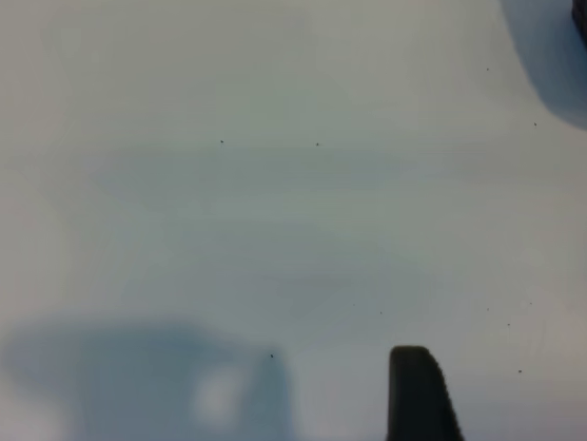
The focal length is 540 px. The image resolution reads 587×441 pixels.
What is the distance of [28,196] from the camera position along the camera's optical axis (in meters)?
0.303

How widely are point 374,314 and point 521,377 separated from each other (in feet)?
0.241

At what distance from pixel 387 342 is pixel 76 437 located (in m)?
0.149

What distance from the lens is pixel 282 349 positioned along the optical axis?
26.7 centimetres

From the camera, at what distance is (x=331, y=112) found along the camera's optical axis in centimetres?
33.5

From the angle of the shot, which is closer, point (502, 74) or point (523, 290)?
point (523, 290)

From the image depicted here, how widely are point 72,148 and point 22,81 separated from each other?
0.211 feet

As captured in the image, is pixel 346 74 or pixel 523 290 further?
pixel 346 74

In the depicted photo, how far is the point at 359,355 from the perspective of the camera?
0.267 m

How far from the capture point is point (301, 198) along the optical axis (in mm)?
307

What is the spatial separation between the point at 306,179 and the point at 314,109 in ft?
0.170

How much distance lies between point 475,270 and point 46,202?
23.5 cm

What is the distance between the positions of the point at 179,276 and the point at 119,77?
0.145 metres

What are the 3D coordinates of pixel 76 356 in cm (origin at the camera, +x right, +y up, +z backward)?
(-10.4, -6.5, -26.4)

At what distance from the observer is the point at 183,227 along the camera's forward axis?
0.296 metres

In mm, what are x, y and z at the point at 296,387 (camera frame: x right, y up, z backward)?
(1, -78, -259)

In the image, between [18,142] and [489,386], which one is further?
[18,142]

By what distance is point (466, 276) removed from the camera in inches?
11.30

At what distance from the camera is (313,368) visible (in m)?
0.263

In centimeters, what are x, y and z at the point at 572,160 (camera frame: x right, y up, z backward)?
(16.4, 3.5, -32.3)

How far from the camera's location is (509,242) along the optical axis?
0.974 ft
